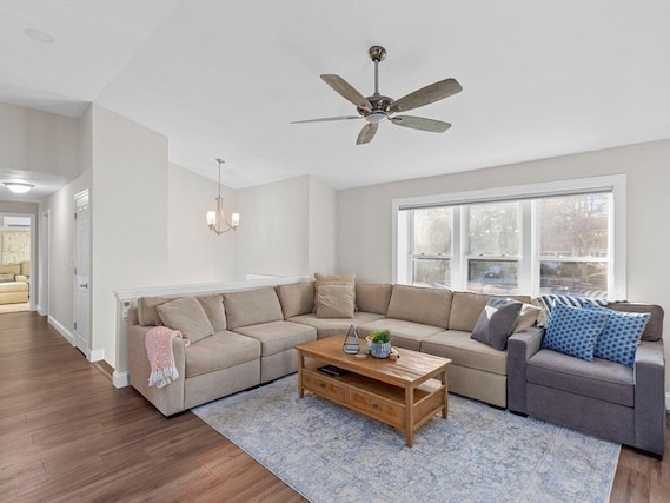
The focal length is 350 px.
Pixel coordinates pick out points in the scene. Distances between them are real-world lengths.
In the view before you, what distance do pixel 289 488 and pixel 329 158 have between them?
11.9 feet

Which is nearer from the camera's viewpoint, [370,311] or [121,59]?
[121,59]

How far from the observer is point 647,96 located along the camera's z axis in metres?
2.52

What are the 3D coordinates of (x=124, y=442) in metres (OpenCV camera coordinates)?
(-1.49, 1.36, 2.56)

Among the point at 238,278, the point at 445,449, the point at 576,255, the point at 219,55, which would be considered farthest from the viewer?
the point at 238,278

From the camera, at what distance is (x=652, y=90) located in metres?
2.45

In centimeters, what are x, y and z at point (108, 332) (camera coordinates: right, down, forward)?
(-275, 99, 439)

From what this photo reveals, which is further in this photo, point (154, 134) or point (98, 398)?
point (154, 134)

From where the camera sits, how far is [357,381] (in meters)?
2.91

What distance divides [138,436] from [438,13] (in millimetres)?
3518

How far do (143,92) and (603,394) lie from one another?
4878 millimetres

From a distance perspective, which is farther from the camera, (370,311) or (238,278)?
(238,278)

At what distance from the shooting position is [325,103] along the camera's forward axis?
3.31 m

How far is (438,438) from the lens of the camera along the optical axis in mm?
2555

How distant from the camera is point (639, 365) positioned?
2.36 m

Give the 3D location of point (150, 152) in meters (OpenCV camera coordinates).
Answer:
(-2.36, -1.27, 4.60)

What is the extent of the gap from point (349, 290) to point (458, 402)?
2.02 meters

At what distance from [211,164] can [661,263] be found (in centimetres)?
568

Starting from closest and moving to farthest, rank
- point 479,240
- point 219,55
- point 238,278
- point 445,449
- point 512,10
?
1. point 512,10
2. point 445,449
3. point 219,55
4. point 479,240
5. point 238,278

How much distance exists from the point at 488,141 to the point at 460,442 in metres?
2.73

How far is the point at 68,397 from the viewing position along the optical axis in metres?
3.32

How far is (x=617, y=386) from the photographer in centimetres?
243

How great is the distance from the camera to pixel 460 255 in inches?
179
